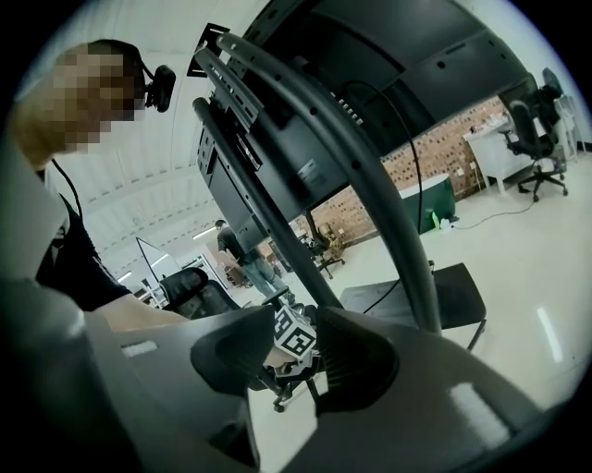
* **the surface at (411, 194) observed depth (meters):** 1.43
* **the surface at (265, 194) depth value (meters):** 0.30
* **the surface at (339, 259) depth value (meters):** 2.41
* **spatial distance the surface at (181, 139) to the surface at (265, 194) (meters):** 2.30
* **the surface at (239, 214)/the surface at (362, 256) closer to camera:** surface at (239, 214)
* **the surface at (181, 139) distance from viewpoint (meters):** 1.39
* **point-to-point distance the surface at (362, 256)–the surface at (306, 296) (meters):** 1.15
